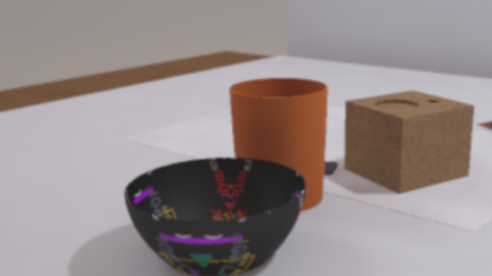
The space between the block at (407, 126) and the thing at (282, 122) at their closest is 4 centimetres.
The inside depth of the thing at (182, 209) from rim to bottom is 4 centimetres.
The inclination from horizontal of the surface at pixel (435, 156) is 90 deg.
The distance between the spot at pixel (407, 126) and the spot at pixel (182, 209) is 17 centimetres.
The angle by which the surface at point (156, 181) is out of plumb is 11 deg.
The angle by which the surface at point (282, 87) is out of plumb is 1 deg.
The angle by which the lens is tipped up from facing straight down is 74 deg.
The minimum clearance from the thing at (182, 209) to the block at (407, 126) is 10 centimetres.
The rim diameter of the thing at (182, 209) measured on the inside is 11 centimetres.
